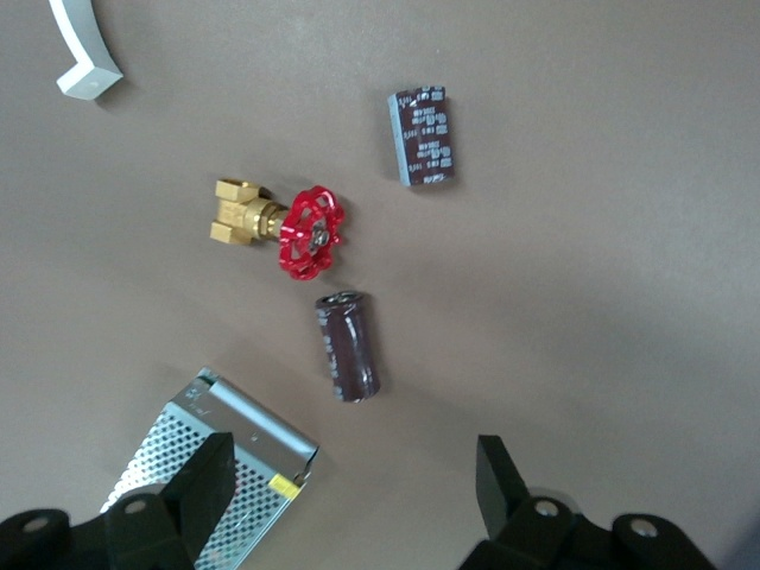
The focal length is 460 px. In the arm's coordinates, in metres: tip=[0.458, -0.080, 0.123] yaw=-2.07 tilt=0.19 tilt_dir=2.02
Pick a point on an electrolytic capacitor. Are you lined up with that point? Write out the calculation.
Electrolytic capacitor: at (341, 311)
Spot straight below the gripper: (390, 338)
Offset right in the picture ≈ -0.025 m
Offset up in the picture ≈ 0.025 m
Picture right, in the arm's axes = (cos(yaw), sin(yaw)) = (cos(-2.07), sin(-2.07)) = (-0.479, -0.878)
Picture up, in the arm's axes = (-sin(yaw), cos(yaw)) = (0.878, -0.479)
Move = offset right * picture right + offset up * picture up = -0.025 * (-0.479, -0.878) + 0.025 * (0.878, -0.479) = (0.034, 0.010) m
Goal = tip + move = (0.458, -0.080) + (0.034, 0.010) = (0.492, -0.070) m
Distance to move = sqrt(0.034^2 + 0.010^2) = 0.035 m
Lined up (within 0.02 m)? 0.035 >= 0.02, so no
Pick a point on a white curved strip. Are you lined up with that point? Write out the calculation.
White curved strip: at (96, 71)
Spot straight below the gripper: (390, 338)
Offset right in the picture ≈ -0.157 m
Offset up in the picture ≈ 0.159 m
Picture right, in the arm's axes = (cos(yaw), sin(yaw)) = (cos(-2.07), sin(-2.07)) = (-0.479, -0.878)
Picture up, in the arm's axes = (-sin(yaw), cos(yaw)) = (0.878, -0.479)
Move = offset right * picture right + offset up * picture up = -0.157 * (-0.479, -0.878) + 0.159 * (0.878, -0.479) = (0.215, 0.062) m
Goal = tip + move = (0.458, -0.080) + (0.215, 0.062) = (0.673, -0.018) m
Distance to move = sqrt(0.215^2 + 0.062^2) = 0.224 m
Lined up (within 0.02 m)? 0.224 >= 0.02, so no
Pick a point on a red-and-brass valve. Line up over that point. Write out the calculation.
Red-and-brass valve: at (304, 228)
Spot straight below the gripper: (390, 338)
Offset right in the picture ≈ -0.038 m
Offset up in the picture ≈ 0.075 m
Picture right, in the arm's axes = (cos(yaw), sin(yaw)) = (cos(-2.07), sin(-2.07)) = (-0.479, -0.878)
Picture up, in the arm's axes = (-sin(yaw), cos(yaw)) = (0.878, -0.479)
Move = offset right * picture right + offset up * picture up = -0.038 * (-0.479, -0.878) + 0.075 * (0.878, -0.479) = (0.084, -0.003) m
Goal = tip + move = (0.458, -0.080) + (0.084, -0.003) = (0.542, -0.083) m
Distance to move = sqrt(0.084^2 + (-0.003)^2) = 0.084 m
Lined up before moving (within 0.02 m)? 0.084 >= 0.02, so no
